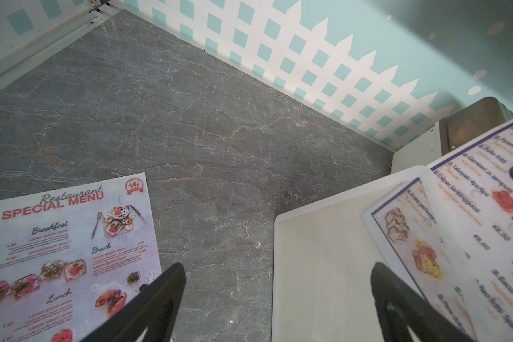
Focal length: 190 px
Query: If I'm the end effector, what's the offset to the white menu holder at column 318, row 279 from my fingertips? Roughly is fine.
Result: 2 inches right, 5 inches down and 3 inches forward in the gripper frame.
